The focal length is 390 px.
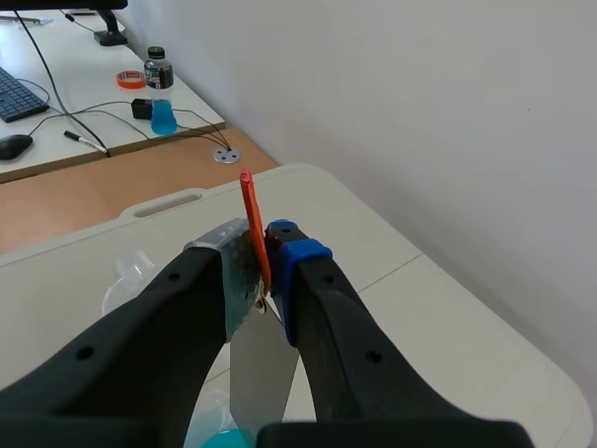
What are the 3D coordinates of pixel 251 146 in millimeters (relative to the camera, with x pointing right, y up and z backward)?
(-134, 220, -1097)

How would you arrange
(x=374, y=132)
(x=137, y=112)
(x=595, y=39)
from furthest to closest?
(x=137, y=112) > (x=374, y=132) > (x=595, y=39)

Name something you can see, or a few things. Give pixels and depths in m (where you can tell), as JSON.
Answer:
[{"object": "keyboard", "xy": [6, 84], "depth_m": 1.099}, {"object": "small bottle", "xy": [160, 91], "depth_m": 0.999}, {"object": "orange handle", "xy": [255, 229], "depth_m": 0.116}, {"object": "metal plate", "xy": [262, 366]}]

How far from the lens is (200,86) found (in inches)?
48.66

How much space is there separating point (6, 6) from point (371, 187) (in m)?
1.153

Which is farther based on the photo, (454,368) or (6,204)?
(6,204)

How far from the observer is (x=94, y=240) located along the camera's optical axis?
50.5 cm

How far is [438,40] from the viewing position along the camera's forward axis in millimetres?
593

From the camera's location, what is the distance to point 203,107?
1.194 metres

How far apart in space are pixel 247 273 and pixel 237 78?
3.408ft

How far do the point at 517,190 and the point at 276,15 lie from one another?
0.624 metres

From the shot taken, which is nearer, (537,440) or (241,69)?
(537,440)

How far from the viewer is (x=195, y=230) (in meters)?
0.545

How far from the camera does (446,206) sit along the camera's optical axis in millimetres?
683

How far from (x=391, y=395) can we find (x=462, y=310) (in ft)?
1.642

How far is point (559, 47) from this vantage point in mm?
477

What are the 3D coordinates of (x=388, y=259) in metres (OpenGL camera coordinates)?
(0.129, -0.051, -0.558)

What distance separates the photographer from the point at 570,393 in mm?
442
